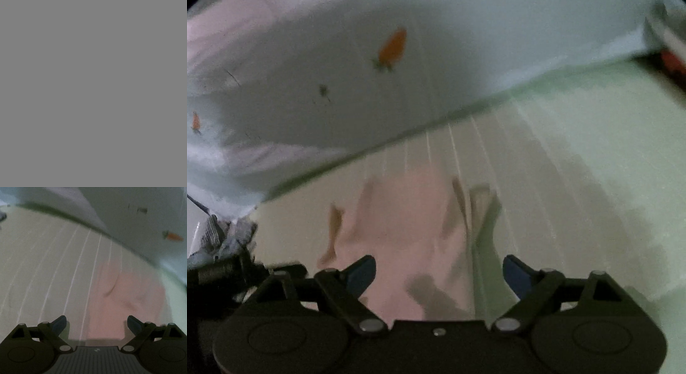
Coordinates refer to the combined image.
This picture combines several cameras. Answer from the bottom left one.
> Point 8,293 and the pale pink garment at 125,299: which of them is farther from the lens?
pale pink garment at 125,299
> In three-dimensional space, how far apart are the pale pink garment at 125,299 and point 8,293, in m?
0.251
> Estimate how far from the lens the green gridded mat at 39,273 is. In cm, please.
19.0
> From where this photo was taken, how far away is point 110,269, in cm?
26.8
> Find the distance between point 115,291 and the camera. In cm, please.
24.2
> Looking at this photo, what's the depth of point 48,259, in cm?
21.2
